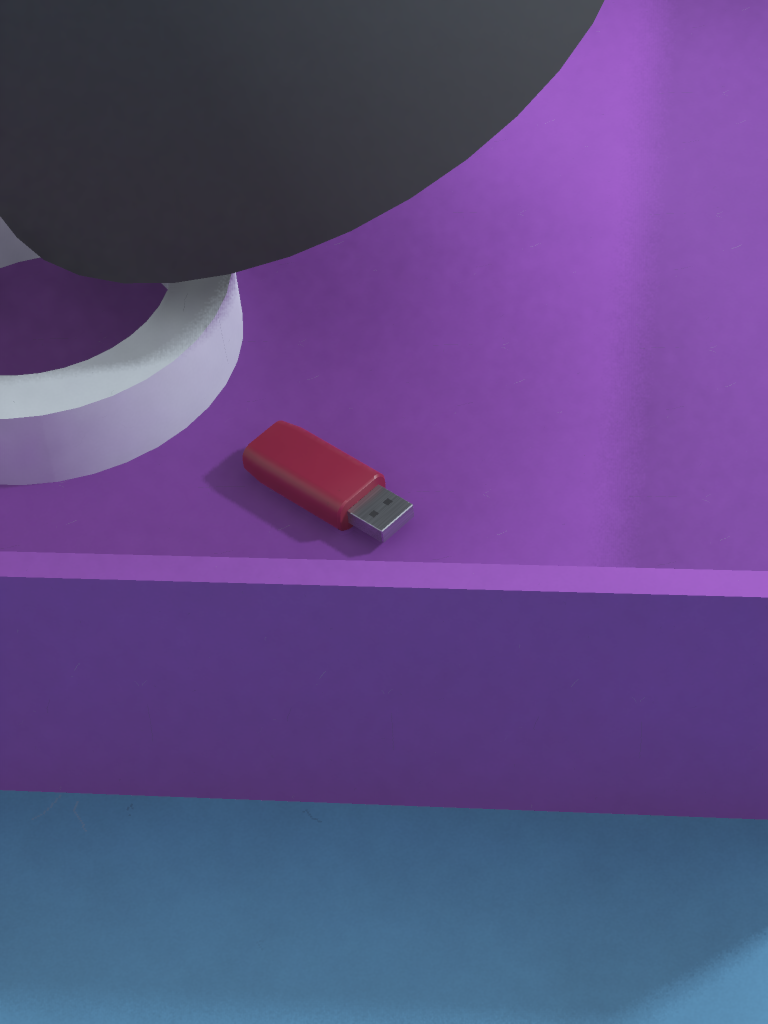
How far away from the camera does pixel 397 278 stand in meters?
0.758

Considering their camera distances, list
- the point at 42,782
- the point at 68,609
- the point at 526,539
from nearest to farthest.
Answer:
the point at 68,609
the point at 42,782
the point at 526,539

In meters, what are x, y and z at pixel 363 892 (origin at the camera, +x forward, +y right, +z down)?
(0.616, -0.005, 0.086)

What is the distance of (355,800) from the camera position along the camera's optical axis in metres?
0.633

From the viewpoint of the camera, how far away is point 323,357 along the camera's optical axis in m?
0.738

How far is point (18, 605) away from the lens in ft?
1.958

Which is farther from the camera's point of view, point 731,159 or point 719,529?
point 731,159

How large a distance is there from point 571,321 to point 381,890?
19.1 cm

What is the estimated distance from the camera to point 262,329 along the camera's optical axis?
29.45 inches

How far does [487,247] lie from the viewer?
0.764 metres

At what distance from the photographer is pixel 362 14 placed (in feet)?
2.102

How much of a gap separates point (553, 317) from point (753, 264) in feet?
0.190

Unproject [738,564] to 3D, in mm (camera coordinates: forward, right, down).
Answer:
(672, 87, 13)

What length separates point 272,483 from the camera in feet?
2.291

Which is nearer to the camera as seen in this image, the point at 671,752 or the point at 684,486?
the point at 671,752

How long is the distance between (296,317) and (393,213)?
5.0 cm

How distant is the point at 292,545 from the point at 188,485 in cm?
3.6

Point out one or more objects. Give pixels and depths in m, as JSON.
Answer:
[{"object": "USB stick", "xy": [325, 481], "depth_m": 0.690}]
